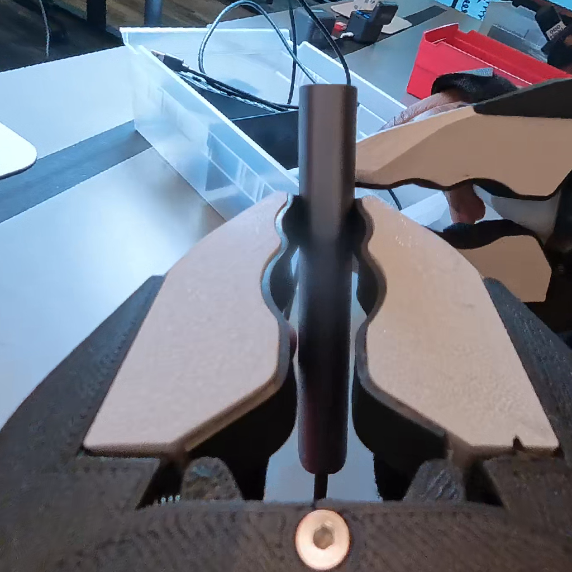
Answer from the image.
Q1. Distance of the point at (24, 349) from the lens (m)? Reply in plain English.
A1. The depth of the point at (24, 349) is 0.298 meters.

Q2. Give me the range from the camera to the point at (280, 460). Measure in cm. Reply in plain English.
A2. From the viewpoint of this photo, the point at (280, 460) is 28.7 centimeters away.

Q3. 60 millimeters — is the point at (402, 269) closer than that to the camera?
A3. No

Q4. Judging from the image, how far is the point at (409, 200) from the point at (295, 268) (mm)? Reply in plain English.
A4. Taking depth into account, the point at (409, 200) and the point at (295, 268) are 379 millimeters apart.

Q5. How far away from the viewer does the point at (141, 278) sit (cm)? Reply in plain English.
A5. The camera is separated from the point at (141, 278) by 35.3 centimeters.

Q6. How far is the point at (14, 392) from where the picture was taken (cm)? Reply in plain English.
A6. The camera sees the point at (14, 392) at a depth of 28.1 centimeters.

